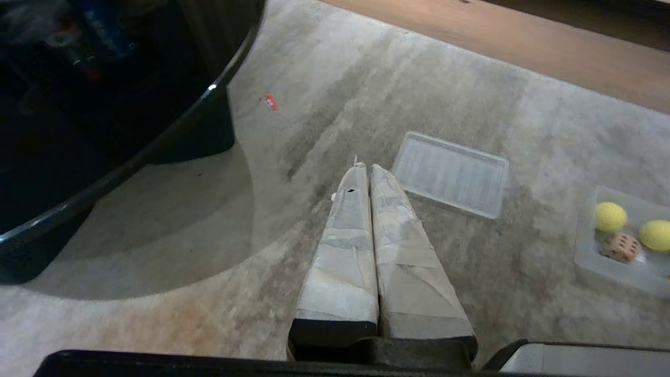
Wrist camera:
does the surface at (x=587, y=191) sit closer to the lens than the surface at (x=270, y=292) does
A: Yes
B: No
B
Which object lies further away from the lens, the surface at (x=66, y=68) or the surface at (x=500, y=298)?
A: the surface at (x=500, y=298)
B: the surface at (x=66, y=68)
A
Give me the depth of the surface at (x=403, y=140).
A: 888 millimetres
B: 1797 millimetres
A
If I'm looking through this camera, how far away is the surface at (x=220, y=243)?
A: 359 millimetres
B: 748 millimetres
B
